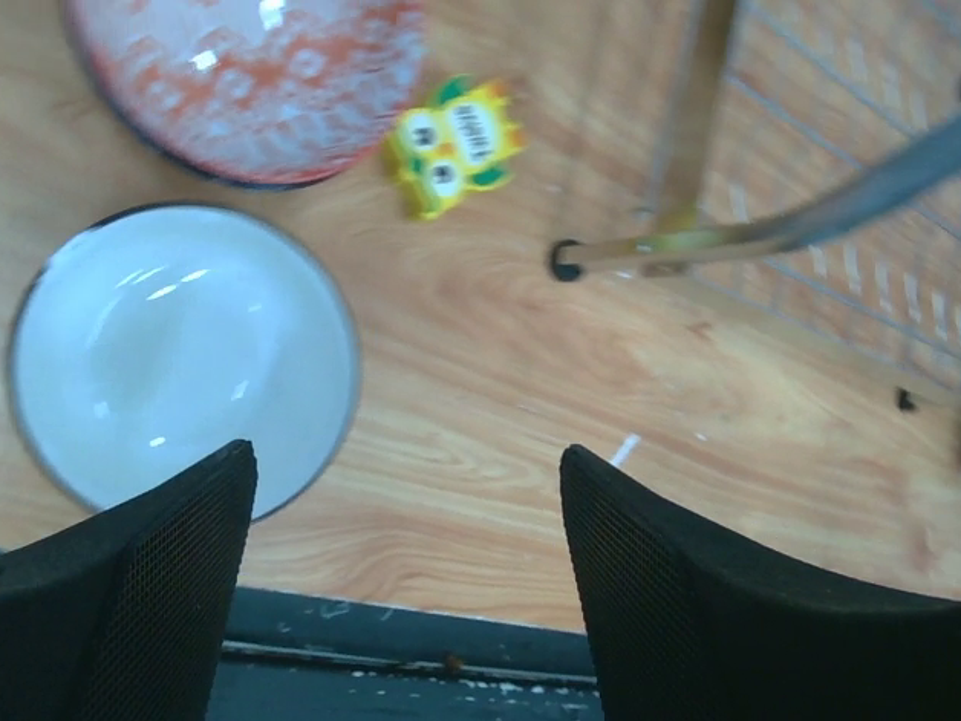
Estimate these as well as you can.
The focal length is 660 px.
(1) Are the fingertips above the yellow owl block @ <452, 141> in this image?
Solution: No.
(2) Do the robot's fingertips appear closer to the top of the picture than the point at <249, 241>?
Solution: No.
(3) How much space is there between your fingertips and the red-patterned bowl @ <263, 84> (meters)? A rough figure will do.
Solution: 0.18 meters.
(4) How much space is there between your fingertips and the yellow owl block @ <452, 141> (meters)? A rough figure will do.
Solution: 0.20 meters.
